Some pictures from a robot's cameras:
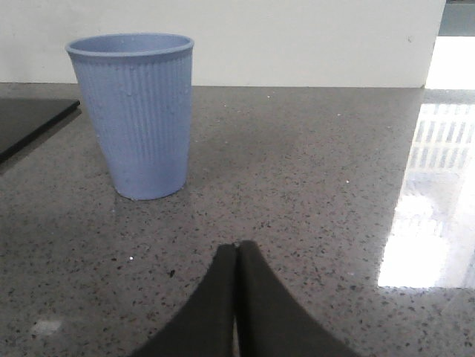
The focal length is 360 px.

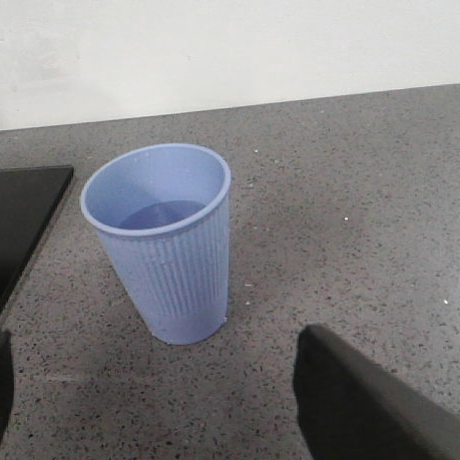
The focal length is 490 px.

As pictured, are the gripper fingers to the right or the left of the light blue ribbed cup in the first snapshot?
right
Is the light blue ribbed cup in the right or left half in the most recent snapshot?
left
